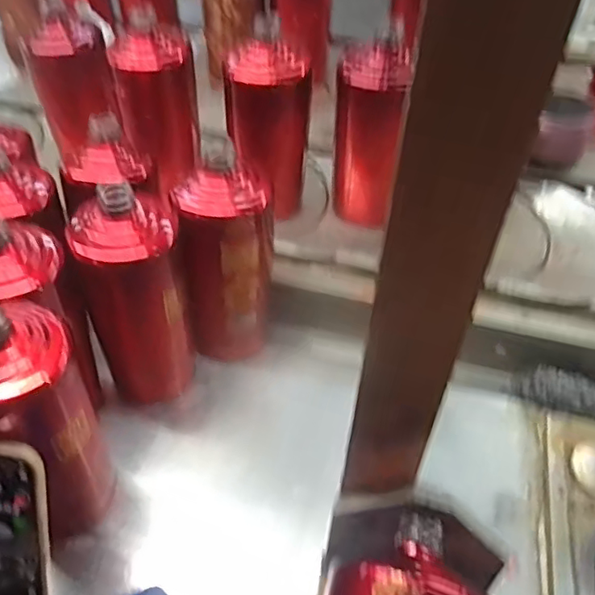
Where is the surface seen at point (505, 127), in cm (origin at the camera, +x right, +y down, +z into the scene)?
(6.3, -5.2, 18.9)

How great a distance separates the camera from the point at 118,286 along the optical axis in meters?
0.436

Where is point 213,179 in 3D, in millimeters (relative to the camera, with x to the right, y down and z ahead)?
(-66, -90, 448)

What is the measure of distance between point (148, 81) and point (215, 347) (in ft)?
0.862

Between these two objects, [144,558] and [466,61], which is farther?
[144,558]

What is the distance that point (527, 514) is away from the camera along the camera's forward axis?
0.452 m

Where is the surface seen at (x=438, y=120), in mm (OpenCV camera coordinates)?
(43, -55, 190)

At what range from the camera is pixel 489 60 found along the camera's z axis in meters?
0.176

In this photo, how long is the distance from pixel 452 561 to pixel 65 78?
557mm

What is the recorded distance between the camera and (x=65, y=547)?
41.3 centimetres

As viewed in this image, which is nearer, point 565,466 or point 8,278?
point 8,278

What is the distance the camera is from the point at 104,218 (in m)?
0.407

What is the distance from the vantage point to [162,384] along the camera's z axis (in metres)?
0.504

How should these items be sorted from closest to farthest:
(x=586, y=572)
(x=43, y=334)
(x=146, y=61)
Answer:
(x=43, y=334) < (x=586, y=572) < (x=146, y=61)

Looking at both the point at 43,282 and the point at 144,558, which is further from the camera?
the point at 144,558

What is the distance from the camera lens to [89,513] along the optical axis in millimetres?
420

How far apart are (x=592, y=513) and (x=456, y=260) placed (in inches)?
12.94

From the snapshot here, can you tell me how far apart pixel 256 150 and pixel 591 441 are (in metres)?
0.382

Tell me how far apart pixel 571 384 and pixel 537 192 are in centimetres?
24.7

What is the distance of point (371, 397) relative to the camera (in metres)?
0.286

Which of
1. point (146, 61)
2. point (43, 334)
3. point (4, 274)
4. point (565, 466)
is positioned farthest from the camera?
point (146, 61)

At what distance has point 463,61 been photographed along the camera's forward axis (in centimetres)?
17.7

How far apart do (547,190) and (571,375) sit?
0.231m
